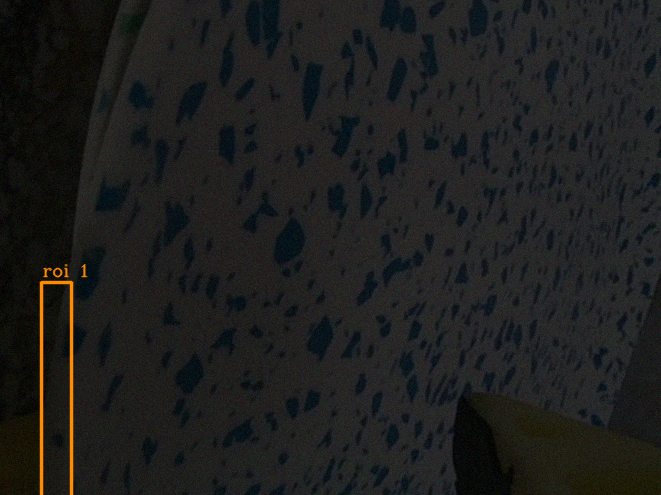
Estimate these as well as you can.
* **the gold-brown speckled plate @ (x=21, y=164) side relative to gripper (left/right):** left
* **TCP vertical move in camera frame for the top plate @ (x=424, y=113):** up
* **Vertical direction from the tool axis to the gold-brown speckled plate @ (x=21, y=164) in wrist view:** up
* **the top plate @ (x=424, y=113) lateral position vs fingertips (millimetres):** right: 26
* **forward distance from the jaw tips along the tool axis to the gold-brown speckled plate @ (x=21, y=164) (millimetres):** 9
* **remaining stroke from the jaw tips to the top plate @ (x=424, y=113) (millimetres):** 51
